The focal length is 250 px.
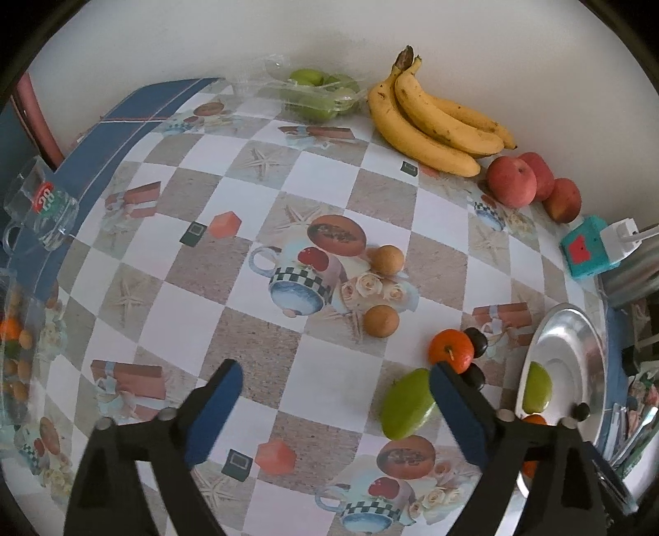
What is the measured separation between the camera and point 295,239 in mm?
214

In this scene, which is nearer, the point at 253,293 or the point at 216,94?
the point at 253,293

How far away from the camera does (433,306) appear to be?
210 mm

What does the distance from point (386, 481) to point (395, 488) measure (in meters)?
0.011

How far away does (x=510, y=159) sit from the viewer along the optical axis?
234 mm

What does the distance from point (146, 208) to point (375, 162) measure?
25.9 cm

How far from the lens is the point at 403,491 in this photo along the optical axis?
153mm

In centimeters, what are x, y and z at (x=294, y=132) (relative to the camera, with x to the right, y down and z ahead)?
(-4.8, -19.0, 26.1)

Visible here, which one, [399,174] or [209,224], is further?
[399,174]

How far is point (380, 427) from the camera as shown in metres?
0.171

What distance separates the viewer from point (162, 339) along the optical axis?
0.557 ft

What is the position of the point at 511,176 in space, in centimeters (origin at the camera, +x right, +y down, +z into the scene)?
(21.9, -14.1, 23.3)

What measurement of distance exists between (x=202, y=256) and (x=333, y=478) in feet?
0.687

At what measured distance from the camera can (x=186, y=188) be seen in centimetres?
21.7

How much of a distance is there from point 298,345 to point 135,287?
161mm

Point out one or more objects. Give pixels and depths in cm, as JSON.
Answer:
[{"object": "orange", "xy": [451, 348], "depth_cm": 17.1}, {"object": "green mango", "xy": [405, 403], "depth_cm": 15.2}, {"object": "counter", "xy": [330, 197], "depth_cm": 23.2}]

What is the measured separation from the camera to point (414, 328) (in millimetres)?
201
